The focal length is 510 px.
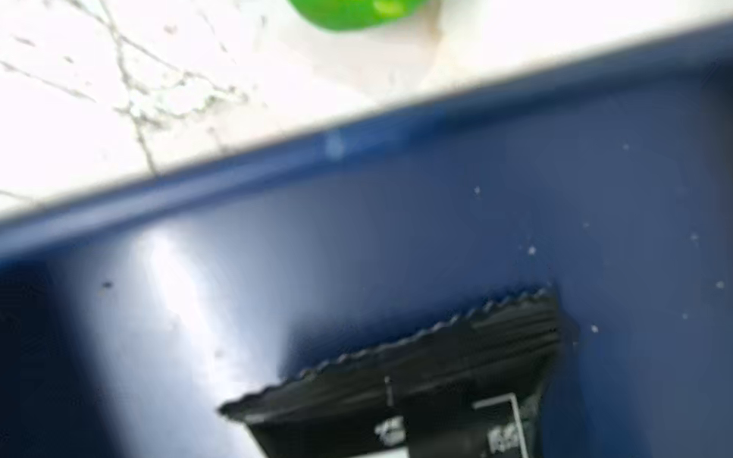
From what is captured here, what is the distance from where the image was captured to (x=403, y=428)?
0.251ft

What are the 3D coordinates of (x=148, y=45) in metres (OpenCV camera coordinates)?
(-0.033, -0.027, 0.093)

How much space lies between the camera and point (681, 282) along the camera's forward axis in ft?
0.261

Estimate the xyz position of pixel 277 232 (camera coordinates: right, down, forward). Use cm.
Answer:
(-1.4, 0.1, 9.1)

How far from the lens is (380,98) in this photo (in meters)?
0.087

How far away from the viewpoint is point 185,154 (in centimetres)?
9.4

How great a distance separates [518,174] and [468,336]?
0.026 metres

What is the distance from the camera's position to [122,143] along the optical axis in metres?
0.096

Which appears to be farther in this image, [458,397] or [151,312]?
[151,312]

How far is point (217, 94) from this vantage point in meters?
0.092

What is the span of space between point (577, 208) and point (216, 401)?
70 mm

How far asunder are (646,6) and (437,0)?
0.111ft

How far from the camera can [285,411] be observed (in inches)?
3.27

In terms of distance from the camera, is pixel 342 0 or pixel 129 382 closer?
pixel 342 0

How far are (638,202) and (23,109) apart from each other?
10.2 centimetres

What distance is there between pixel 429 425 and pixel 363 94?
0.051 m

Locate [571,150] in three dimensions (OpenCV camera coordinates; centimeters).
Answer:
(3.4, -1.2, 8.0)

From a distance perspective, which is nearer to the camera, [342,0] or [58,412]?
[342,0]

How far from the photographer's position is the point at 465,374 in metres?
0.077

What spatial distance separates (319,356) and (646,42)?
7.4cm

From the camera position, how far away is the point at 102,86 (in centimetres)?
9.5
